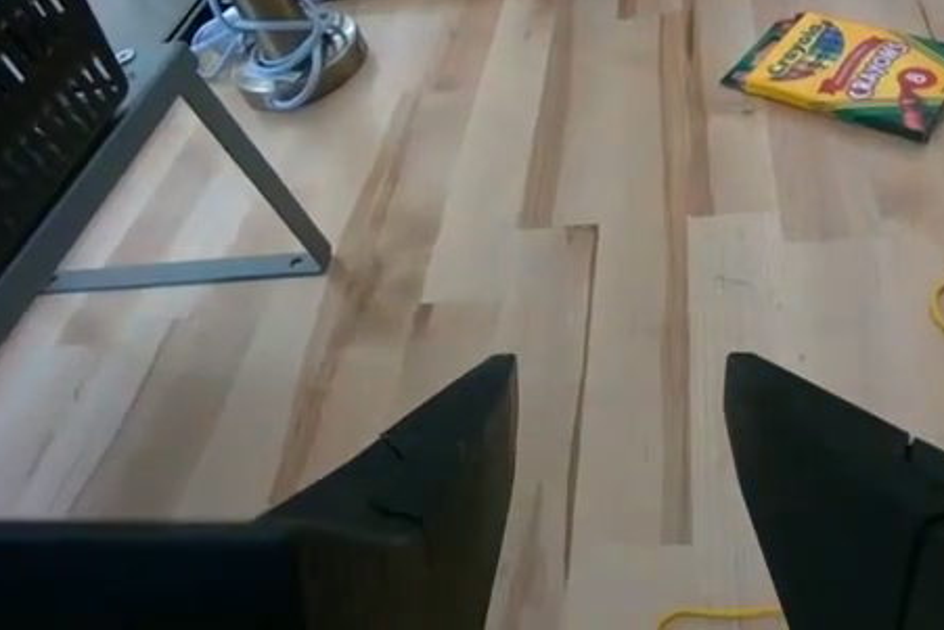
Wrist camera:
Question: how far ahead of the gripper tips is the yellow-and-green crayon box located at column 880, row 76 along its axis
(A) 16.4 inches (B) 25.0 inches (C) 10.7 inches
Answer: C

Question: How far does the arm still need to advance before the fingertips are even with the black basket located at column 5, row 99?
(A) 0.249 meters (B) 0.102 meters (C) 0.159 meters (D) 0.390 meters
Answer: B

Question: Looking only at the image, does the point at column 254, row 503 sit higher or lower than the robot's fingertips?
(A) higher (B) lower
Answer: B

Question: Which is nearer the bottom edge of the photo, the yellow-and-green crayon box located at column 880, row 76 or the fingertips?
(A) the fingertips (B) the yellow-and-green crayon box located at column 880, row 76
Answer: A

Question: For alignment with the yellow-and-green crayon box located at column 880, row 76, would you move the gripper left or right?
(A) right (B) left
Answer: A

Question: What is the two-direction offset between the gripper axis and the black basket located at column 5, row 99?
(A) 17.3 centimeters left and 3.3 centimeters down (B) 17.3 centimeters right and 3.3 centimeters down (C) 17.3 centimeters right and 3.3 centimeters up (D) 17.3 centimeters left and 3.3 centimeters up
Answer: D

